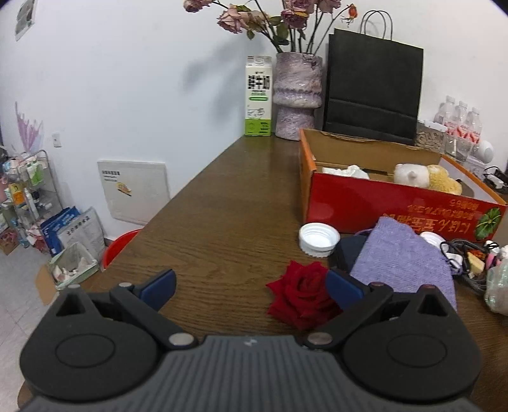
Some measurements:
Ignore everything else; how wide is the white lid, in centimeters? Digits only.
3.9

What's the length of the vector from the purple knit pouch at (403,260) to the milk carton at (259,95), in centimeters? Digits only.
55.8

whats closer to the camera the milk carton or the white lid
white lid

